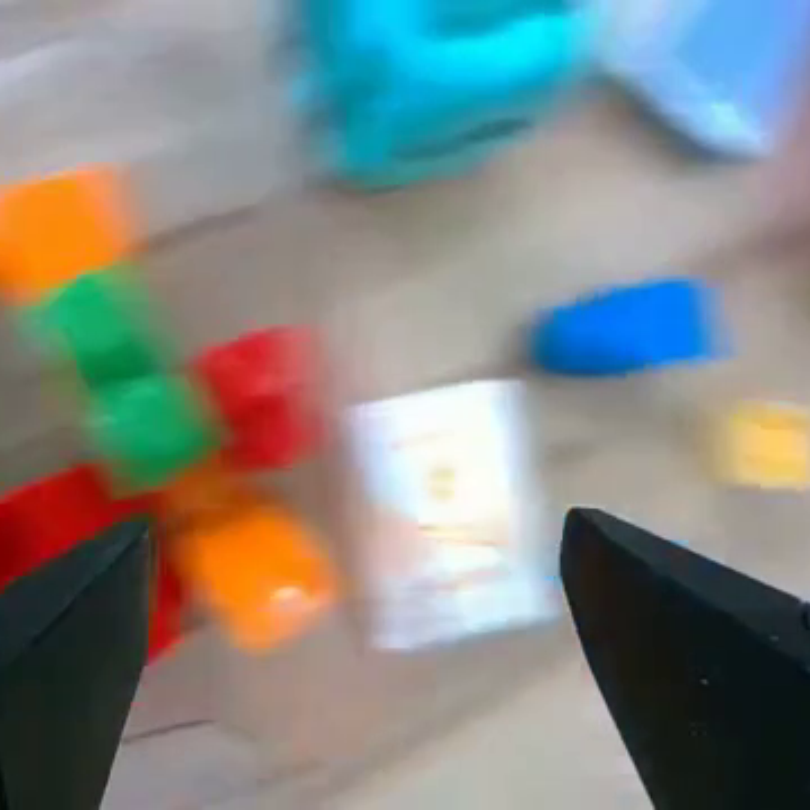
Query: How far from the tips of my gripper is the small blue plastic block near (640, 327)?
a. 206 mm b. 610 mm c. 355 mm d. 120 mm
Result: a. 206 mm
